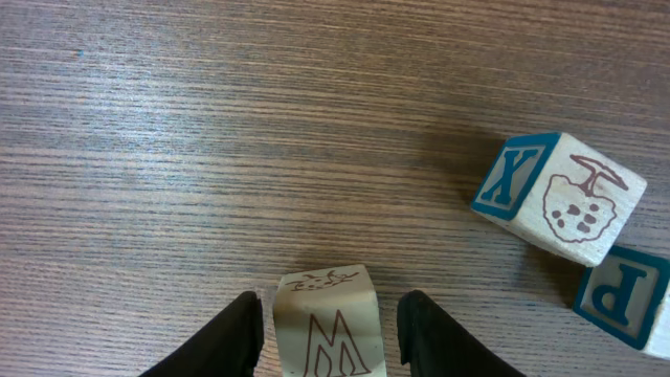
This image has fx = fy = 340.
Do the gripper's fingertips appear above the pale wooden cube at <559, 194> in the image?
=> No.
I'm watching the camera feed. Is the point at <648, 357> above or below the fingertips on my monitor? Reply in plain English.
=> The point at <648, 357> appears below the fingertips in the photo.
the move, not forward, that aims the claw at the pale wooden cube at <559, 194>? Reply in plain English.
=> 6.5 centimeters right and 2.8 centimeters up in the tool frame.
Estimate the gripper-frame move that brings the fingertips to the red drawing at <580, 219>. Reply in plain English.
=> 7.2 centimeters right, 2.1 centimeters up and 1.4 centimeters forward to get there.
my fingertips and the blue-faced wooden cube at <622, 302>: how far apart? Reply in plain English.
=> 9.7 centimeters.
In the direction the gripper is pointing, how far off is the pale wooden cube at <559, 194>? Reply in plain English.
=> Approx. 1.6 centimeters.
